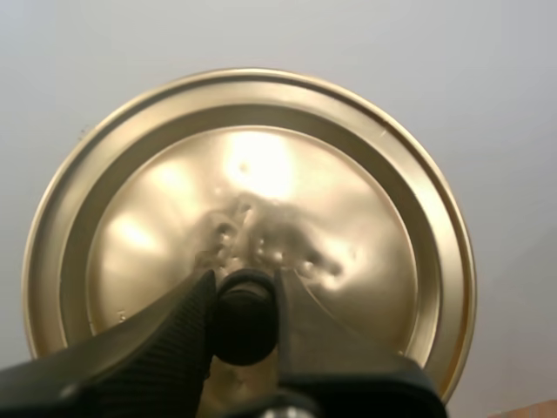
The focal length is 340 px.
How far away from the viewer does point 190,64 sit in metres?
0.31

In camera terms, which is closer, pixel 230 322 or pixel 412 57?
pixel 230 322

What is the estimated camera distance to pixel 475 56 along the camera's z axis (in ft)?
1.12

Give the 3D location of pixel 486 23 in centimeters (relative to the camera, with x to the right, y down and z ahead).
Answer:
(19.7, -18.1, 32.8)

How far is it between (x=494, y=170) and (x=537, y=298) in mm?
210

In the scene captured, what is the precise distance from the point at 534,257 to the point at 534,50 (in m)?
0.26

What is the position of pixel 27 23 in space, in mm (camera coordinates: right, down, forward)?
(-226, -162, 295)

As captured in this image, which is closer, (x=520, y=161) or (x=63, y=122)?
(x=63, y=122)

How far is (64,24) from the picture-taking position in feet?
0.97

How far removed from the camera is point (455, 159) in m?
0.39

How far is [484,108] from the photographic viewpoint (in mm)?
364

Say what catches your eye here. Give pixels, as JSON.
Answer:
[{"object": "gold lid", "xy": [247, 228]}]

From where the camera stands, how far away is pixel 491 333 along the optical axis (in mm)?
465

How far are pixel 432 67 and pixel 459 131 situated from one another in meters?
0.08

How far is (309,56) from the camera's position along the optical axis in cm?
32.2

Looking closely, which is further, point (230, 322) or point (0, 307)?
point (0, 307)

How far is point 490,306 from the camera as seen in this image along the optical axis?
0.46 m

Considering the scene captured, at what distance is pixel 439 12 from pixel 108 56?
0.31 m
